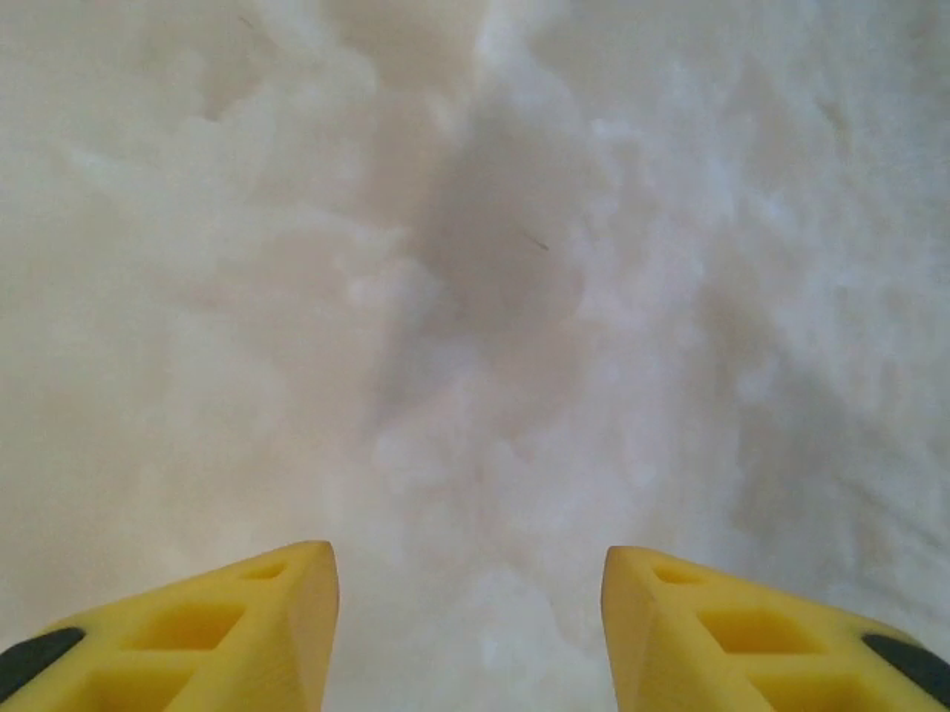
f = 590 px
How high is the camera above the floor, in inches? approximately 4.4 in
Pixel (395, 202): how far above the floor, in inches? approximately 0.0 in
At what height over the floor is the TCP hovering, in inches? approximately 1.3 in
